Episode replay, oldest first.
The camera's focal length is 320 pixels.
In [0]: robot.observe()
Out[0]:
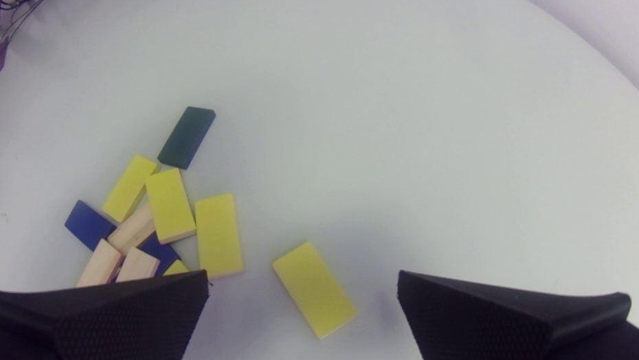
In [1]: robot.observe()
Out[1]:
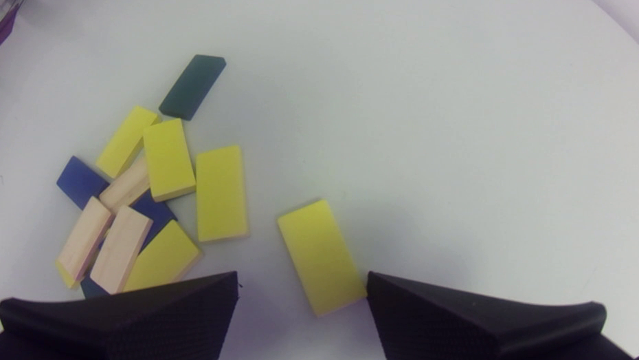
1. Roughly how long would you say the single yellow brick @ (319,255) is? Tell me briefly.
Around 4.1 centimetres long.
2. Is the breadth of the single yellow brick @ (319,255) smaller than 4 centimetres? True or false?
True.
